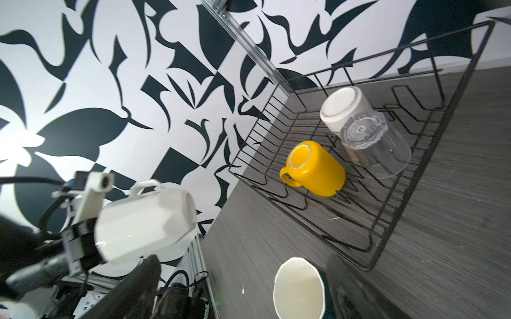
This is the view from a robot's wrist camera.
Comparing the yellow mug at (x=313, y=167) with the dish rack at (x=352, y=219), the object farther away from the gripper's fingertips is the dish rack.
As seen in the photo, from the white mug at (x=346, y=102) the gripper is off to the left.
Sliding the white mug at (x=346, y=102) over to the dish rack at (x=352, y=219) would move it in the image in this vertical direction: down.
